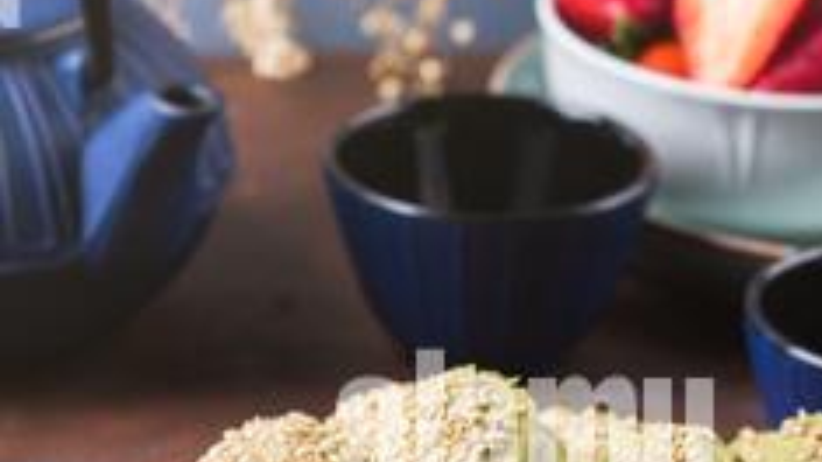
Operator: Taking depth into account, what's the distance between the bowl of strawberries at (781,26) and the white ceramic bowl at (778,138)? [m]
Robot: 0.03
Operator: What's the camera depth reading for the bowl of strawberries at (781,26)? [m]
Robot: 1.28
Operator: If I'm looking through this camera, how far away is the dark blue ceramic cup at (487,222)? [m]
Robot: 1.20
